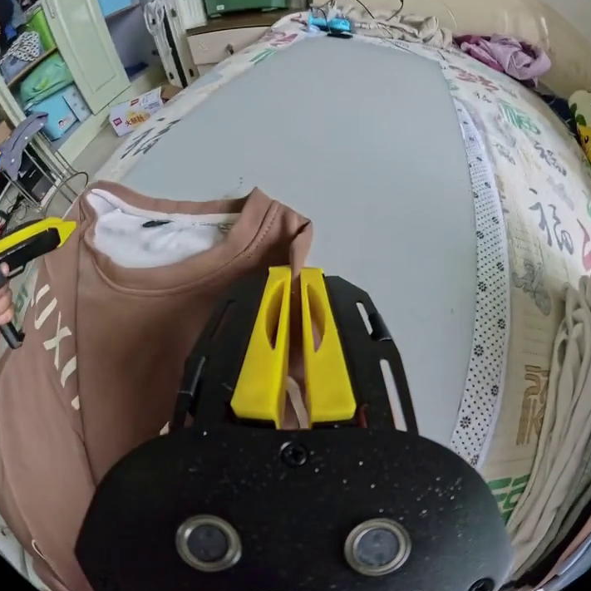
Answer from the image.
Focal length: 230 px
Q1. What depth would a depth sensor at the camera report for the spot at (407, 205)? Use m.
A1. 0.238 meters.

Q2. Is it the spot at (139, 264) or the spot at (124, 97) that's farther from the camera?
A2. The spot at (124, 97).

Q3. Find the depth of the spot at (140, 371). Use m.
A3. 0.184 meters.

Q4. Need depth of the spot at (503, 249) from the camera. Use m.
A4. 0.219 meters.

Q5. How far off is the spot at (494, 300) from whoever took this picture? Use m.
A5. 0.200 meters.

Q6. How far away from the viewer does the spot at (193, 278) sit? Use m.
A6. 0.205 meters.

